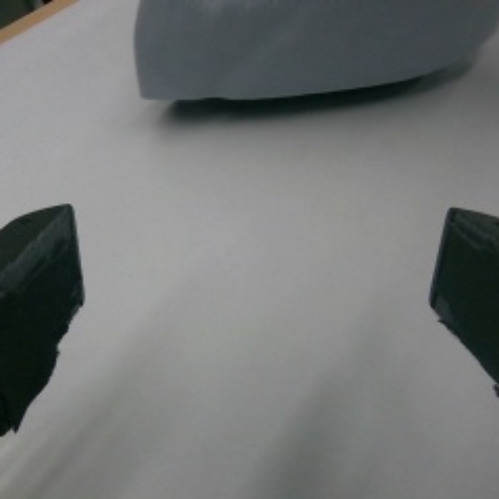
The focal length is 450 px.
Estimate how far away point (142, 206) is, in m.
0.226
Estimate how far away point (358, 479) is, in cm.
13.0
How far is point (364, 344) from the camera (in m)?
0.158
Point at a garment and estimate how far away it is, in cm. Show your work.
Position in the image: (306, 42)
Endpoints: (136, 50), (475, 50)
Size in pixels = 475 - 136 = 339 px
True size ≈ 18.6 cm
Depth = focal length · true size / size in pixels = 450 · 18.6 / 339 = 24.7 cm
